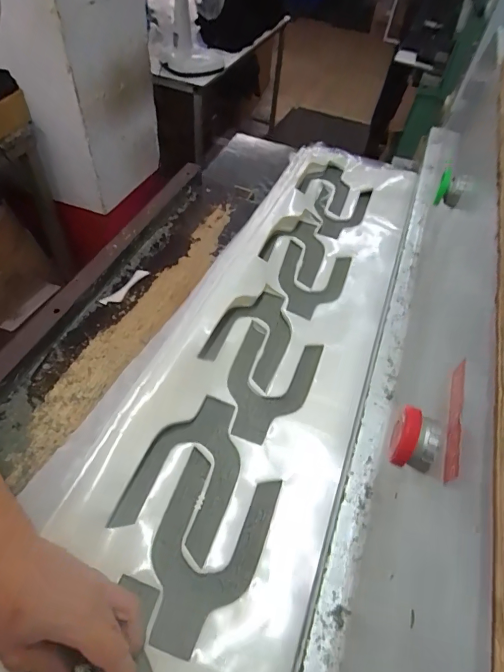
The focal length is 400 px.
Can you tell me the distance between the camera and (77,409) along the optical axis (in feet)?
1.57

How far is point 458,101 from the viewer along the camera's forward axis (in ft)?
2.39

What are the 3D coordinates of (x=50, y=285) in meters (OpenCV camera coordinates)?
(-1.033, -0.259, 2.062)

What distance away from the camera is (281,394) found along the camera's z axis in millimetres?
509

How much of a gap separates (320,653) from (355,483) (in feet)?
0.41

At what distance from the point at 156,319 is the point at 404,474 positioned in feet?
1.25

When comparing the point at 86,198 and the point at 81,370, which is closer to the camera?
the point at 81,370

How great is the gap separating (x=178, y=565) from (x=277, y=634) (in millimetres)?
107

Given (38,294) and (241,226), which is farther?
(38,294)

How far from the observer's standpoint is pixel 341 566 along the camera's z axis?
12.33 inches

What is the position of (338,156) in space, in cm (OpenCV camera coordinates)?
(17.7, -36.8, 82.7)

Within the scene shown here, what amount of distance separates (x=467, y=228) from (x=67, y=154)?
1.60 m

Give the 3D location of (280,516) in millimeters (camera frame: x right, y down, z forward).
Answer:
(30, 186, 416)

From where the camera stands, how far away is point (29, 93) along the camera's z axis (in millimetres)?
1447

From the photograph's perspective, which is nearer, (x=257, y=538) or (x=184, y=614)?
(x=184, y=614)

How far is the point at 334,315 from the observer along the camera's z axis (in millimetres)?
596

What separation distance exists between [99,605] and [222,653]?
0.379 feet

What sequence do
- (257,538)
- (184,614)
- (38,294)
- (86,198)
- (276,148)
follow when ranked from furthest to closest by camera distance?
1. (38,294)
2. (86,198)
3. (276,148)
4. (257,538)
5. (184,614)

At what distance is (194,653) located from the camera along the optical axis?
34.3 cm

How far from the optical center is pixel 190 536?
0.40 metres

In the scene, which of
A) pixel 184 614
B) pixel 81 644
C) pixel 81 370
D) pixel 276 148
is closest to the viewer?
pixel 81 644

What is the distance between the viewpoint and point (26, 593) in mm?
301

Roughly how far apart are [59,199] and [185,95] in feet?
2.73
